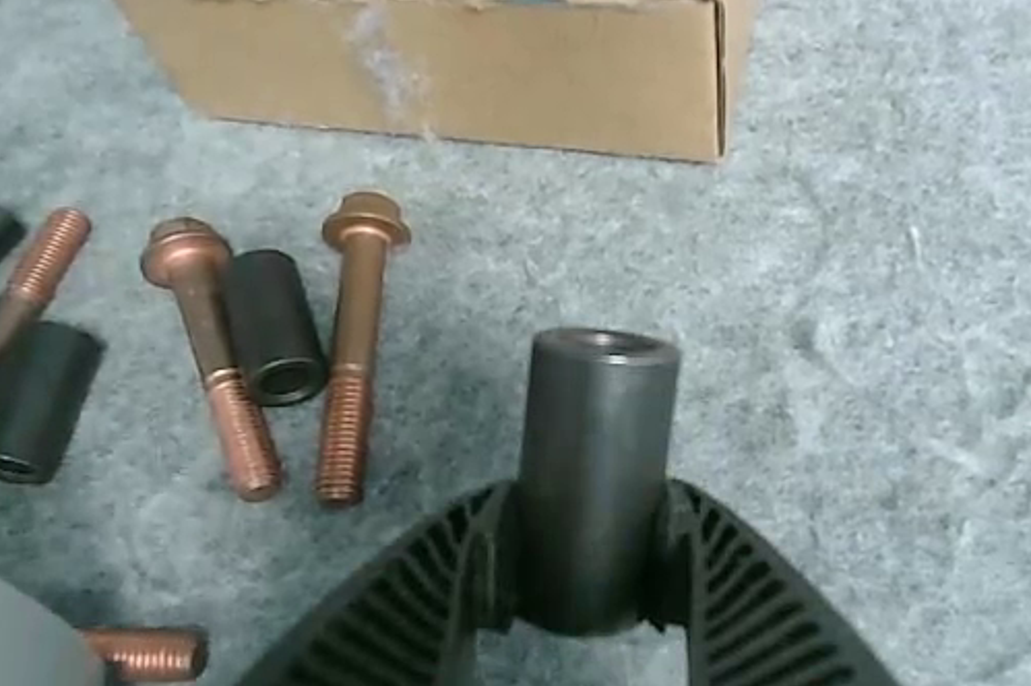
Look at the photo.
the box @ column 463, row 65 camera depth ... 8.6 inches
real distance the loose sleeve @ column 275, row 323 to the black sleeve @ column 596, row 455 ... 4.8 inches
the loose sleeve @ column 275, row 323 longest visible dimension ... 1.5 inches
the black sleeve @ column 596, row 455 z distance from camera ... 4.6 inches
